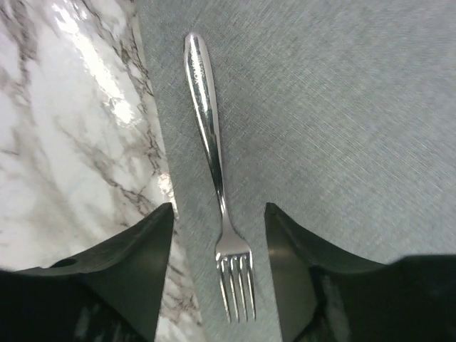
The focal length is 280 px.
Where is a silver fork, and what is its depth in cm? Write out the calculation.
Pixel: (233, 252)
Edge pixels: (198, 34), (240, 298)
Apparent size = √((240 − 198)² + (298 − 34)²) = 267 px
Physical size ≈ 18.7 cm
Distance from the camera = focal length × physical size ÷ apparent size = 280 × 18.7 ÷ 267 = 19.6 cm
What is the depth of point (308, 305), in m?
0.070
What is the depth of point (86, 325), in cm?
6.4
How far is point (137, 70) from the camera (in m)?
0.167
